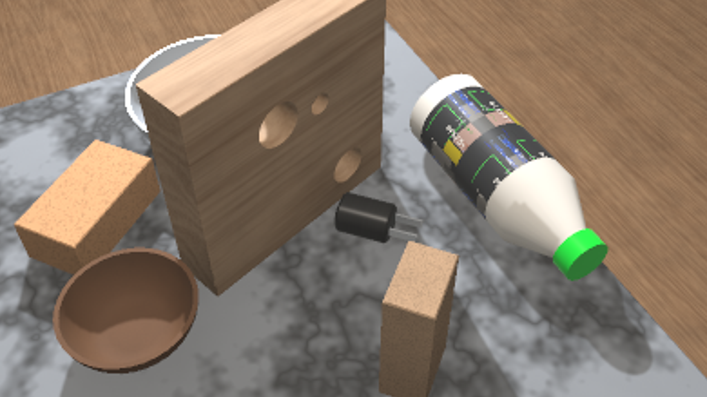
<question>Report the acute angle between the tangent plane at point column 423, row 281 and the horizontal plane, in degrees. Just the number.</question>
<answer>0</answer>
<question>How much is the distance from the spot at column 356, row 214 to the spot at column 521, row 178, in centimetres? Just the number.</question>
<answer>10.5</answer>
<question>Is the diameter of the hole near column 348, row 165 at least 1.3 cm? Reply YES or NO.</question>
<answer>YES</answer>
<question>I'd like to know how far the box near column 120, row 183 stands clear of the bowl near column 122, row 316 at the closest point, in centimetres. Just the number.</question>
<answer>1.3</answer>
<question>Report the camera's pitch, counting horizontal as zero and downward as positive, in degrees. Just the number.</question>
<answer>49</answer>
